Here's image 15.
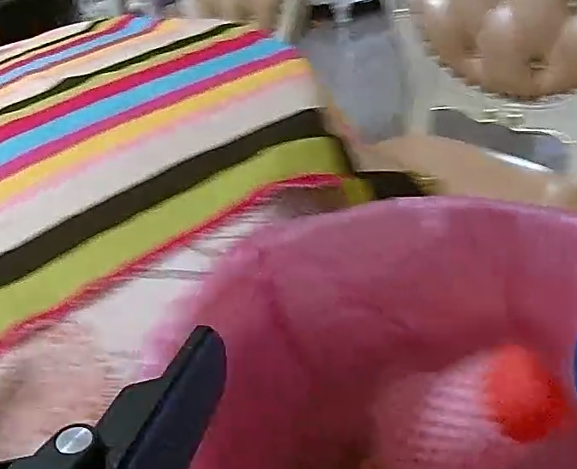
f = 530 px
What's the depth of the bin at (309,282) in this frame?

0.25m.

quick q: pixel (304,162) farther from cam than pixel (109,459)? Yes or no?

Yes.

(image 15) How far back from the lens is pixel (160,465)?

0.08m.

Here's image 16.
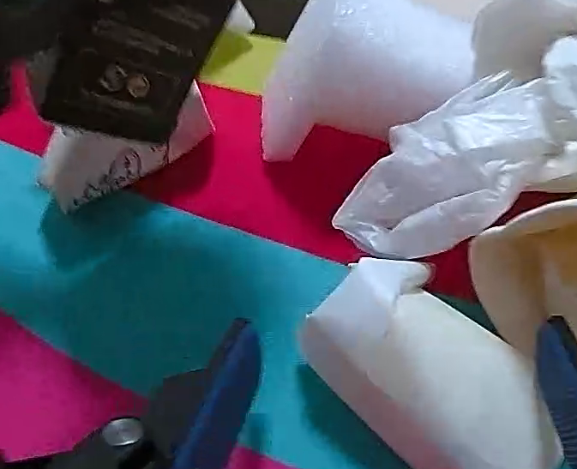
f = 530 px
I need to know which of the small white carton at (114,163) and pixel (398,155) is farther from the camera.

The small white carton at (114,163).

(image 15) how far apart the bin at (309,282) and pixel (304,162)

0.12m.

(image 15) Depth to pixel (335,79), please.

2.96m.

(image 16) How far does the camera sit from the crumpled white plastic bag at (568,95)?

0.12m.

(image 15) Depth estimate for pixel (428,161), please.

0.87m.

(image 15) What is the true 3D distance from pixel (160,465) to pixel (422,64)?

0.96m.

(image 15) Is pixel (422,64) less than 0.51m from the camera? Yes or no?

No.

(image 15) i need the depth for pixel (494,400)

0.23m.

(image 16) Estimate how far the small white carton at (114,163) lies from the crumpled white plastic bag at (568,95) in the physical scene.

0.15m.

